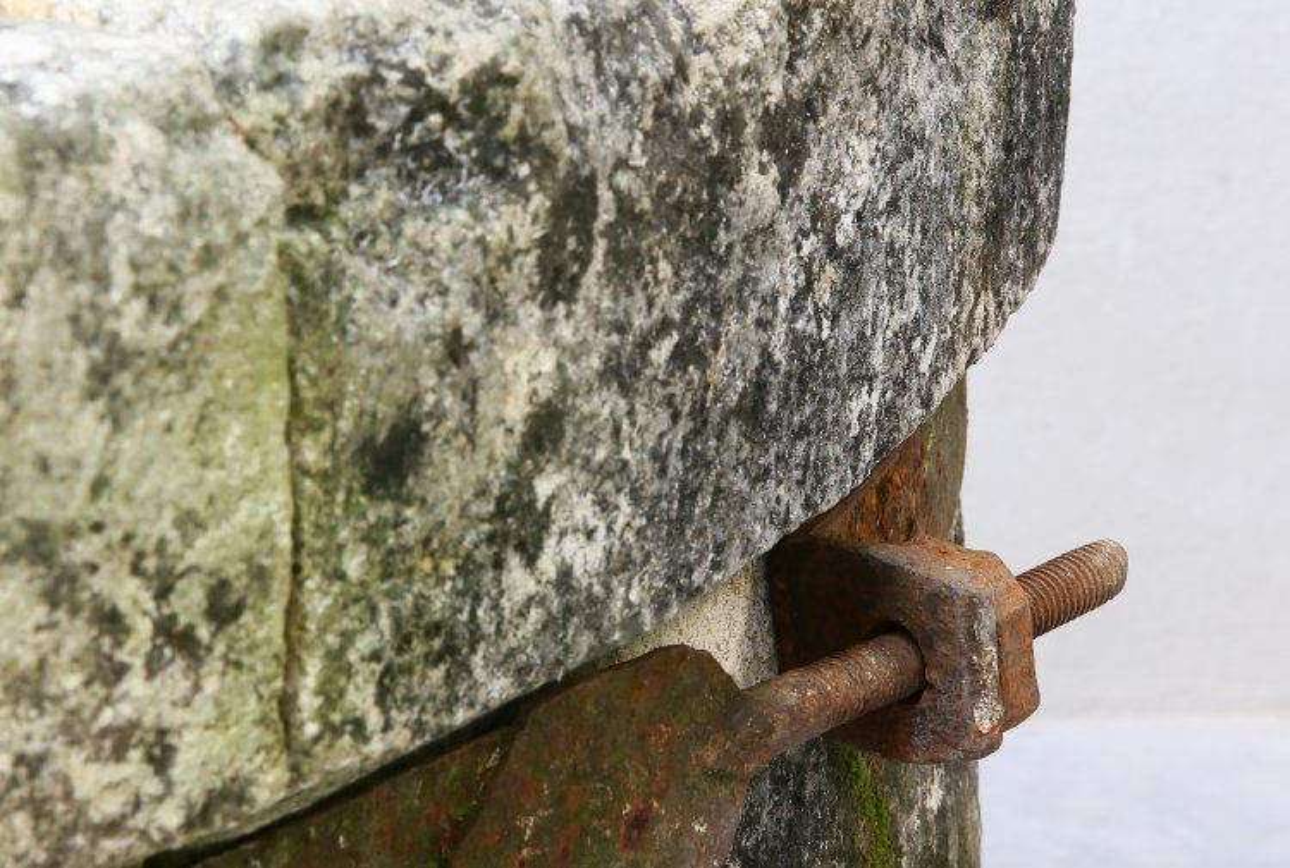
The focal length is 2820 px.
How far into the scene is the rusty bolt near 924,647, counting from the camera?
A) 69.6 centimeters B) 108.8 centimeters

A

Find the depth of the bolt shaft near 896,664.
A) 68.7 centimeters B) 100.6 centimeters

A

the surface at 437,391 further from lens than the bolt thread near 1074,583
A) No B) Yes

A

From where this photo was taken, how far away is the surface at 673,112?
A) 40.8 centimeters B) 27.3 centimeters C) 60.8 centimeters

C

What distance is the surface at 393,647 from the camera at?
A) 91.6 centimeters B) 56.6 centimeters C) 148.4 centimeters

B

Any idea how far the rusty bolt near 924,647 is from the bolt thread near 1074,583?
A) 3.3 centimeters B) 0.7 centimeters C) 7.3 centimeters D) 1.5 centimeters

C

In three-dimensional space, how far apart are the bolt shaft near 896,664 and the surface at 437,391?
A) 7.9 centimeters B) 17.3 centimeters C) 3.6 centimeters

B

